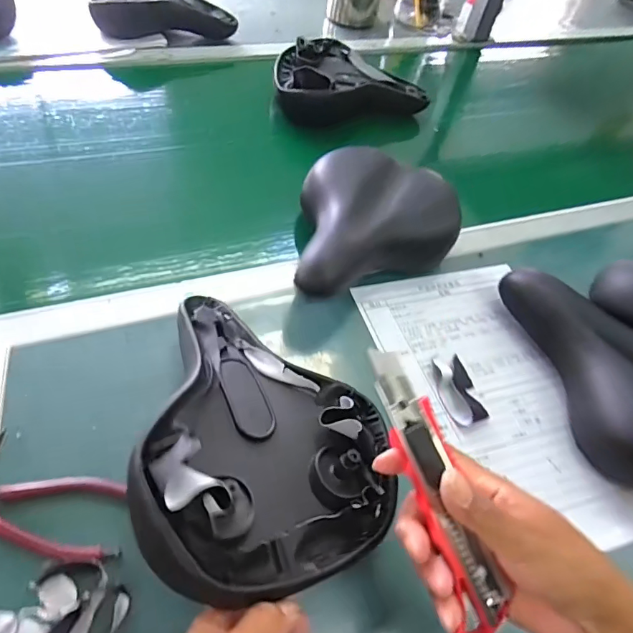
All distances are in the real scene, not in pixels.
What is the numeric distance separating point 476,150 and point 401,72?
66.7 cm

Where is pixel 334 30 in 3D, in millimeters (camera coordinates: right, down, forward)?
(38, -639, 1026)

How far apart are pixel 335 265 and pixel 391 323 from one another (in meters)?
0.10

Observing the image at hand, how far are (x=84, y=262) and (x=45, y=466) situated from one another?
16.47 inches

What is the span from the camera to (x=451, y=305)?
0.53 m

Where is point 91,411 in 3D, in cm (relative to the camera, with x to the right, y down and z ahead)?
(-19.2, 8.1, 38.4)

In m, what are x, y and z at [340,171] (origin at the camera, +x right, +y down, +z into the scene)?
(0.027, -0.168, 0.537)

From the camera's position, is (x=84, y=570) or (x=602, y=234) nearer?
(x=84, y=570)

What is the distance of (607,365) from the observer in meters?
0.45

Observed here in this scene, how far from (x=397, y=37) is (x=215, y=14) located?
1.500 feet

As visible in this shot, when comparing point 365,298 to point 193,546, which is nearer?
point 193,546

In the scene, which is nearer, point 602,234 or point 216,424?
point 216,424

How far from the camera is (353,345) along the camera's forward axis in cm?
47.0

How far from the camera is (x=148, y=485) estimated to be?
0.867 feet

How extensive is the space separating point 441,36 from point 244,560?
3.665 feet

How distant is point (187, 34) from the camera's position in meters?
0.87

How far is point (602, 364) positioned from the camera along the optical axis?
45.1 centimetres

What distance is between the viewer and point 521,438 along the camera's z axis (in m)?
0.44

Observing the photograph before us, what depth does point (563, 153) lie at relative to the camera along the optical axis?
1677 mm

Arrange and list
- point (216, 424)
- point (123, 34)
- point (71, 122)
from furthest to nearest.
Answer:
1. point (123, 34)
2. point (71, 122)
3. point (216, 424)

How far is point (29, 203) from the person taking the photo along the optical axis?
0.61 metres

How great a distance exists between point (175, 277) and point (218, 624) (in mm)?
332

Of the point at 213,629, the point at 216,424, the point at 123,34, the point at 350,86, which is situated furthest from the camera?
the point at 123,34
